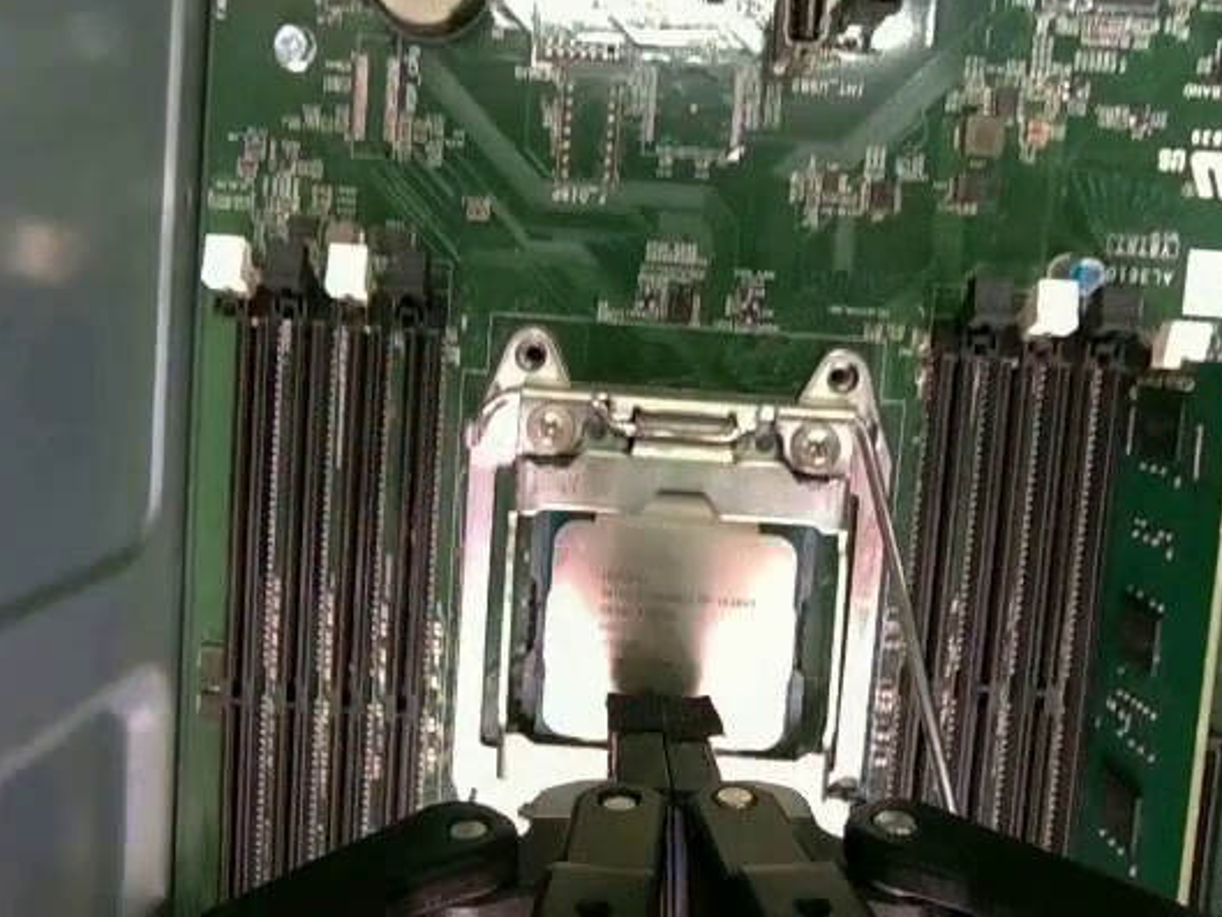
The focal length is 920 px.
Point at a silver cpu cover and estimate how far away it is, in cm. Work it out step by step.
Position in the image: (666, 541)
Edges: (463, 566), (878, 592)
Size in the image = √((878 − 463)² + (592 − 566)²) = 416 px
Physical size ≈ 7.6 cm
Distance = focal length × physical size / size in the image = 920 × 7.6 / 416 = 16.8 cm
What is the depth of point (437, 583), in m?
0.167
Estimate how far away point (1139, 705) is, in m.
0.148
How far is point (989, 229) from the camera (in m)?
0.162
